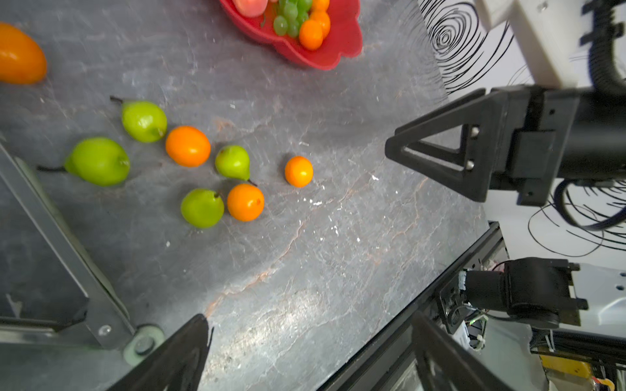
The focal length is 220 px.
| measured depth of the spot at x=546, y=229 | 542 millimetres. |
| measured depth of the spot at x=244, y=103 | 244 millimetres. |
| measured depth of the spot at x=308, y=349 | 228 millimetres. |
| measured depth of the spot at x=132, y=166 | 176 millimetres. |
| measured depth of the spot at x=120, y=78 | 183 millimetres. |
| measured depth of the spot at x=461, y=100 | 190 millimetres. |
